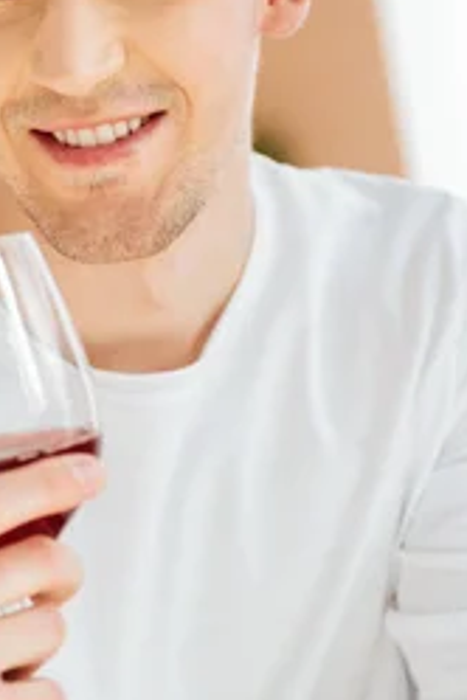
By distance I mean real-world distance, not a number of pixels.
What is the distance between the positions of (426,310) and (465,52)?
83.9 inches

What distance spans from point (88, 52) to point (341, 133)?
155 centimetres

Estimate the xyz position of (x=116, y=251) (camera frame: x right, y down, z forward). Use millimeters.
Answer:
(-70, -59, 1215)

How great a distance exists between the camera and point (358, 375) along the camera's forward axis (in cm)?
128

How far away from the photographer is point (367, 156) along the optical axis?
272cm

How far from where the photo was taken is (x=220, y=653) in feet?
4.00

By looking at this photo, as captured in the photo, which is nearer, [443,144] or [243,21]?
[243,21]

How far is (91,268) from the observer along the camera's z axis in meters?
1.27

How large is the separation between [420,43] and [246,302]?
6.71 ft

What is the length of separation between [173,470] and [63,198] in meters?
0.18

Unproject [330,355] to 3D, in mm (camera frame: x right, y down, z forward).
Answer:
(61, 3, 1293)

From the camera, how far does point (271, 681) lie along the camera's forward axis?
4.03 ft

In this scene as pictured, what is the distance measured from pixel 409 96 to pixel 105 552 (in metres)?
2.10

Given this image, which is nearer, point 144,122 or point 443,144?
point 144,122

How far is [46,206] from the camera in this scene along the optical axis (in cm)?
121

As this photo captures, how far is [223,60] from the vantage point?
4.15ft

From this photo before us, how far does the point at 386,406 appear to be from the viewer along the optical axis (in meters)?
1.26

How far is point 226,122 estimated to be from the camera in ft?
4.18

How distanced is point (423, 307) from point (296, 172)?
161 mm

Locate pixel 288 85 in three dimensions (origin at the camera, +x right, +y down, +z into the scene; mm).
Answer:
(72, -347, 2664)

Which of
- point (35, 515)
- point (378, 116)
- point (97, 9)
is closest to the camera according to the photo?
point (35, 515)

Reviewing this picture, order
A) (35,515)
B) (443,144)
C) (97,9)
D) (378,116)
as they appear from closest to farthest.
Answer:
1. (35,515)
2. (97,9)
3. (378,116)
4. (443,144)

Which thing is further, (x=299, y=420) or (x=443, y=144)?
(x=443, y=144)
